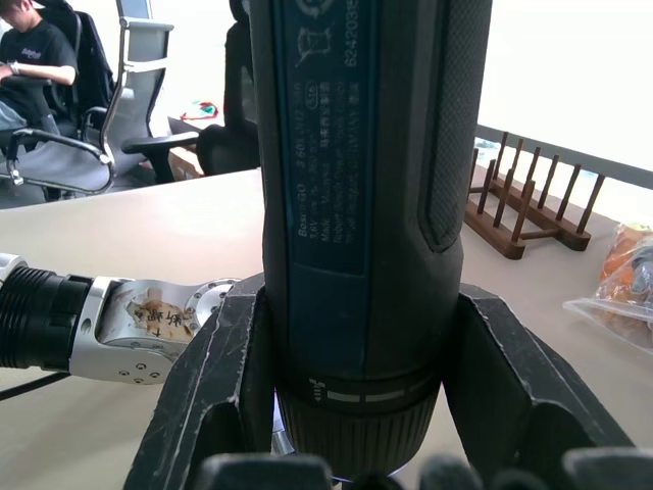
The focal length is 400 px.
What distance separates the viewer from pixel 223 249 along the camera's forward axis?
1.602 feet

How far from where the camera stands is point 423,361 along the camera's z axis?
7.4cm

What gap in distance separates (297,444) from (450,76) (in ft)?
0.267

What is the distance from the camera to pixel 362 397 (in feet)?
0.244

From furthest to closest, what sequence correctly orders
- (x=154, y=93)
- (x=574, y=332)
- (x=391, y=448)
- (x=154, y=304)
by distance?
(x=154, y=93) > (x=574, y=332) > (x=154, y=304) > (x=391, y=448)

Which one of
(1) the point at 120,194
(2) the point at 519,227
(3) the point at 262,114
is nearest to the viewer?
(3) the point at 262,114

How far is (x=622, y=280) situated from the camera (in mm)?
407

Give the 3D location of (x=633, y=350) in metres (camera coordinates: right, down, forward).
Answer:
(0.279, 0.100, 0.360)

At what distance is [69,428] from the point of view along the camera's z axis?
0.899 ft

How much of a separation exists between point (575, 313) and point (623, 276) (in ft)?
0.218

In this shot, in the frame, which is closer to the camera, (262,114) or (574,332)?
(262,114)

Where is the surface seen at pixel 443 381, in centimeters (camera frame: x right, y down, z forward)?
(2.6, 3.1, 8.9)

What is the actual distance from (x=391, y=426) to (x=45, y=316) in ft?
0.738

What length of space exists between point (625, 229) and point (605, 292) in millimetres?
157

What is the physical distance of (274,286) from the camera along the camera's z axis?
0.238 feet

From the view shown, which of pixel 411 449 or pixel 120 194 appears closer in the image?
pixel 411 449

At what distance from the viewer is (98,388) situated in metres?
0.303

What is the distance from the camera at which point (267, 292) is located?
0.077 meters

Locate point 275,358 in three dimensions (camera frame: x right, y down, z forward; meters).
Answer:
(-0.010, 0.024, 0.082)

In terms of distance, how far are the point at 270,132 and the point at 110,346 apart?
0.731ft

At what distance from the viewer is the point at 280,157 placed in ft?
0.204

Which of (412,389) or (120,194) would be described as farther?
(120,194)

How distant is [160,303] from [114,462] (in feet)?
0.348
